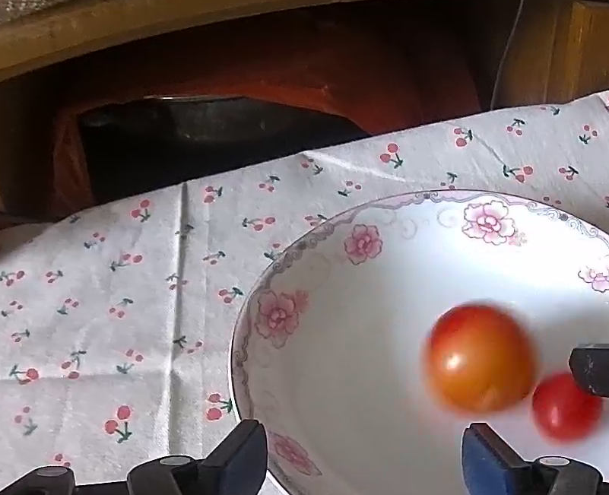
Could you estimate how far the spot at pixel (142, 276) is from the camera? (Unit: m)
~0.300 m.
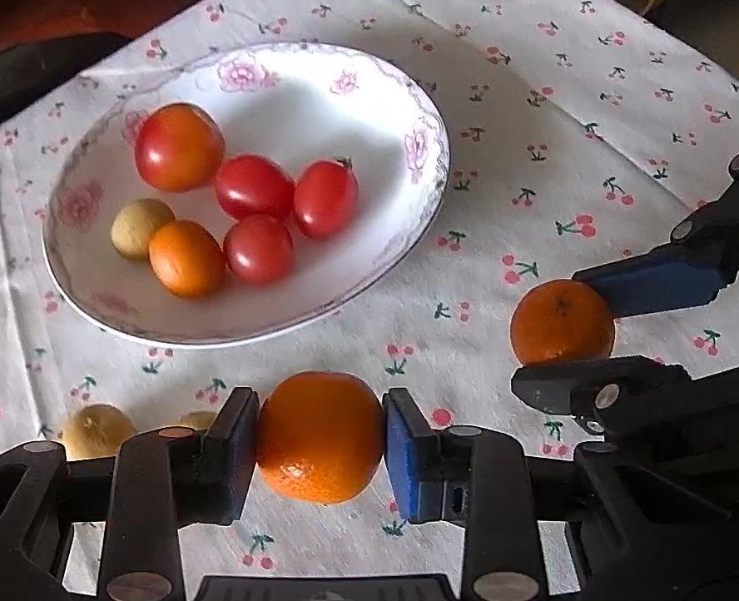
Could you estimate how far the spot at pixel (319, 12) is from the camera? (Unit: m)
~0.371 m.
